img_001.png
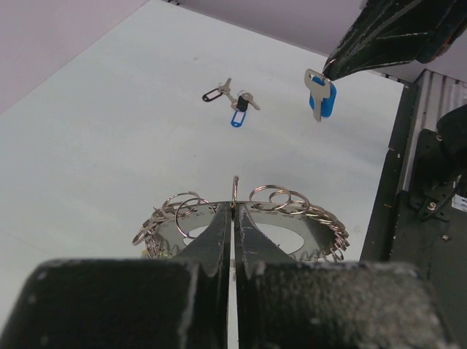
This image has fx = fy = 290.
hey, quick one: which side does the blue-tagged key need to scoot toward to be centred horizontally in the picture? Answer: left
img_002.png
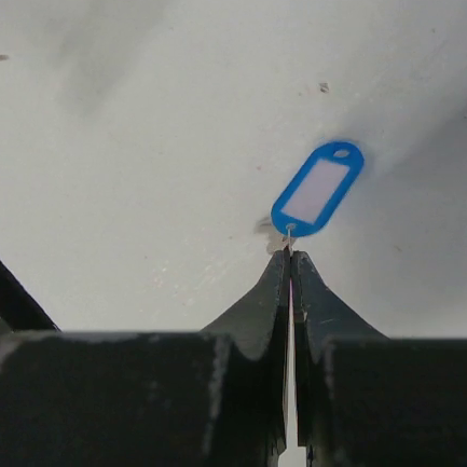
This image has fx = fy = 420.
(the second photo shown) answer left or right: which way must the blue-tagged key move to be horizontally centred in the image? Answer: left
